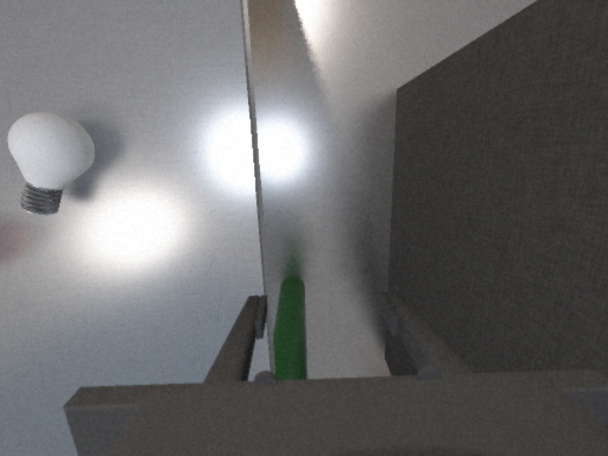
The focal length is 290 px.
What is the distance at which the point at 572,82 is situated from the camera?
0.311m

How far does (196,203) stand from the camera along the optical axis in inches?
10.88

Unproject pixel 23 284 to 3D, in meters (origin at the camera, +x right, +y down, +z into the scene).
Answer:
(-0.293, 0.059, 0.297)

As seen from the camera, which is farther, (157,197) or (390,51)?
(390,51)

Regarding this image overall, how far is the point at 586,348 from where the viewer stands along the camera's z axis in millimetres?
308

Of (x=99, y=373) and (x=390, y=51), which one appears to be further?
(x=390, y=51)

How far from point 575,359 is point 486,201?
0.789ft

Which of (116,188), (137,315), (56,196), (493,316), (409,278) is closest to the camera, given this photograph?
(56,196)

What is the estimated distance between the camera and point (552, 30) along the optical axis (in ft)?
1.094

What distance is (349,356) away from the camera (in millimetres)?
1129

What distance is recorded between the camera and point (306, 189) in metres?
0.951

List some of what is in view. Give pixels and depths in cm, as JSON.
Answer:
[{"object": "bulb", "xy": [49, 158], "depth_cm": 21.7}]

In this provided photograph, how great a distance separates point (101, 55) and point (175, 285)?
21.8 centimetres

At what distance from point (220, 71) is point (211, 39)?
0.081ft

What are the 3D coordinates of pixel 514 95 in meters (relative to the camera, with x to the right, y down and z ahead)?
(0.293, -0.184, 0.396)

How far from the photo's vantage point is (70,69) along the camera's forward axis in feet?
0.802

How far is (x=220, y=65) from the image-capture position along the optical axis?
0.804 feet

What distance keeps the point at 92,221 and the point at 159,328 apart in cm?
13.1
